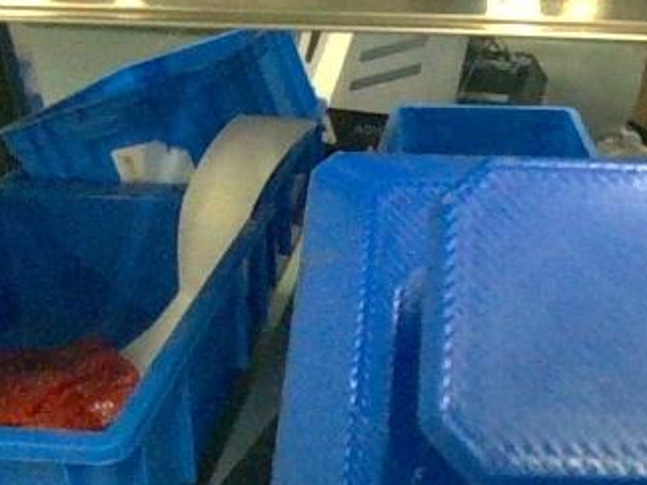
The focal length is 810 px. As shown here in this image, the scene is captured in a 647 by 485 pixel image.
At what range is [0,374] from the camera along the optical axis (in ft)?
3.002

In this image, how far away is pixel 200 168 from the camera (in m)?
1.003

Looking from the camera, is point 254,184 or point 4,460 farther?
point 254,184

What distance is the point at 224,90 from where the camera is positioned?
1.035 metres

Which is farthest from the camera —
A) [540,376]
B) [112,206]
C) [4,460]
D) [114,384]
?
[112,206]

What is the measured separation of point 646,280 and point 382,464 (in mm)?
25

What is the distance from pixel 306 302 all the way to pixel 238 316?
33.46 inches

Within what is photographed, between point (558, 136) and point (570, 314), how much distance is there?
4.532ft

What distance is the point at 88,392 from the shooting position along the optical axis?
0.858 m

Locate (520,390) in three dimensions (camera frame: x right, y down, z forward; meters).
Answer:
(0.014, 0.010, 0.056)

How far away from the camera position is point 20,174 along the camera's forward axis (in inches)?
42.98

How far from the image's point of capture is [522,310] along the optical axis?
58 millimetres

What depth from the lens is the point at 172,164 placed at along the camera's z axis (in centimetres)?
106.5

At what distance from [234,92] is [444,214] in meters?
1.008

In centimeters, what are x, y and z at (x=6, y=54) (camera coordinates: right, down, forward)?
(-43.4, -26.3, 119.9)

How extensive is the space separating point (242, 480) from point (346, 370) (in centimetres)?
1.6

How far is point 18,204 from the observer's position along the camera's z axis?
3.425 ft

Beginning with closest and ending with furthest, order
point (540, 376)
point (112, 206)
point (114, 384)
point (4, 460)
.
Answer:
point (540, 376) → point (4, 460) → point (114, 384) → point (112, 206)

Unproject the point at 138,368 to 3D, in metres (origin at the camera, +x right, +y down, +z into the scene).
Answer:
(-0.194, 0.135, 0.913)

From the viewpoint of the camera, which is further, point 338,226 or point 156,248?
point 156,248

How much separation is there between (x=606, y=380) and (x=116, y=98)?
103.4cm

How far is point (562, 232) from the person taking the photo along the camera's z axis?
0.061m
